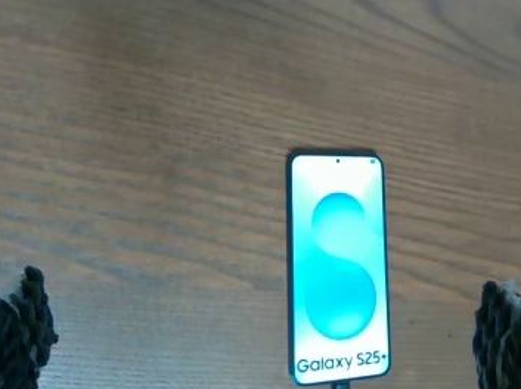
### How far left or right of the fingertips is the phone at pixel <338, 263>, in metres?
0.050 to the right

### Along the gripper's pointing direction, how far is the fingertip plane from the phone at pixel <338, 263>, in metres? Number only.
0.195

